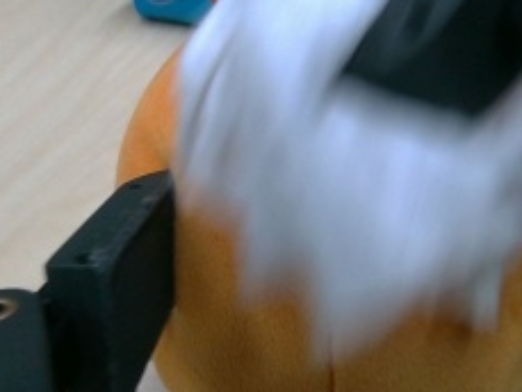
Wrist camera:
Looking at this photo, is the orange fruit @ (258, 372) farther from the camera than the spot at pixel (482, 69)? Reply YES or NO.
YES

What distance is there between the white wipe @ (349, 176) and the orange fruit @ (258, 372)? (Unit: centimeters)
3.5

which of the spot at pixel (114, 17) and the spot at pixel (197, 269) does the camera see from farther away
spot at pixel (114, 17)

depth from camera for the white wipe @ (349, 176)
(Unit: centimeters)
6.9

Find the depth of the spot at pixel (158, 203). (Unit: centimeters)
8.1

